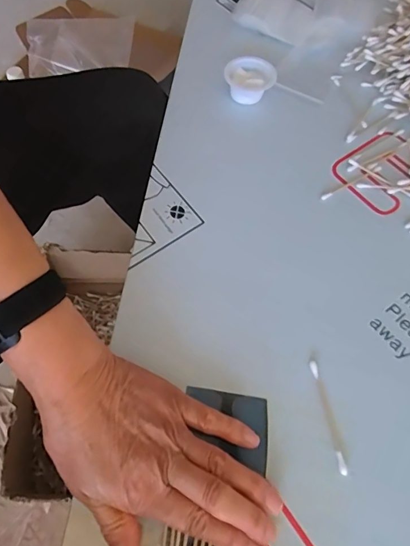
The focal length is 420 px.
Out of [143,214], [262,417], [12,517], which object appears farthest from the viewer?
[12,517]

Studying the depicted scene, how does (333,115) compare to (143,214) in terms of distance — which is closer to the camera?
(143,214)

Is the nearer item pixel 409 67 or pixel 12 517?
pixel 409 67

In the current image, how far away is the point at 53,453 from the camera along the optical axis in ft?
0.930

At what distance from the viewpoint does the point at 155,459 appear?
0.289 metres

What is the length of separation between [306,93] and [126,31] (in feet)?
2.183

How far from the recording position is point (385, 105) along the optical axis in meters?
0.458

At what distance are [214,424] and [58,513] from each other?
518mm

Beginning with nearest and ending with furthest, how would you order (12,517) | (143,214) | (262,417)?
(262,417), (143,214), (12,517)

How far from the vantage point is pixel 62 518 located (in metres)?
0.689

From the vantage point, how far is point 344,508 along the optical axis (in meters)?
0.325

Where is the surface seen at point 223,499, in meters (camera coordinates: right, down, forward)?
(0.008, 0.134, 0.289)

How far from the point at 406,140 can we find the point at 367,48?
0.400ft

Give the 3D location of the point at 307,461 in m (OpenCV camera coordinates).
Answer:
(0.067, 0.125, 0.332)

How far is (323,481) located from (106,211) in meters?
0.672

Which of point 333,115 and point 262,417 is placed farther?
point 333,115

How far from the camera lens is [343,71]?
1.577ft

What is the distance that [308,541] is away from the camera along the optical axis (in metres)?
0.311

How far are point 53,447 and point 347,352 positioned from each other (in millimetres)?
227

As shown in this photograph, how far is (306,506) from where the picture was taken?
12.63 inches

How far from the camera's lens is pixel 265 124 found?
1.501 ft

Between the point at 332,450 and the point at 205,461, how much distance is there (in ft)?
0.314

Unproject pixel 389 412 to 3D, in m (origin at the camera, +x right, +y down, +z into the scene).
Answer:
(0.129, 0.095, 0.348)
